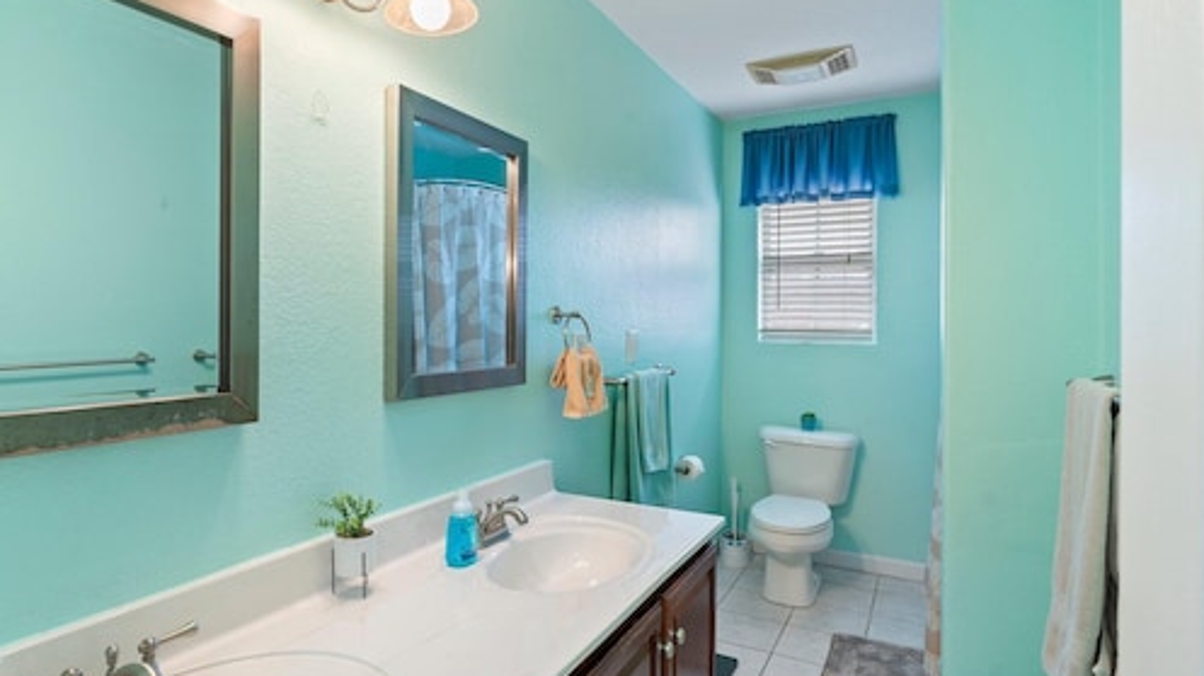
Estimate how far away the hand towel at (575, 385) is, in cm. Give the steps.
Opposite edges: (578, 344), (578, 419)
True span ≈ 22.8 cm
Span in pixels = 419 - 344 = 75 px
Focal length ≈ 660 px
Distance from the camera = focal length × true span / span in pixels = 660 × 22.8 / 75 = 200.6 cm
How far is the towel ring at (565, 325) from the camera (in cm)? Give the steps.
Opposite edges: (548, 317), (591, 329)
True span ≈ 14.5 cm
Span in pixels = √((591 - 548)² + (329 - 317)²) = 45 px
Distance from the camera = focal length × true span / span in pixels = 660 × 14.5 / 45 = 212.7 cm
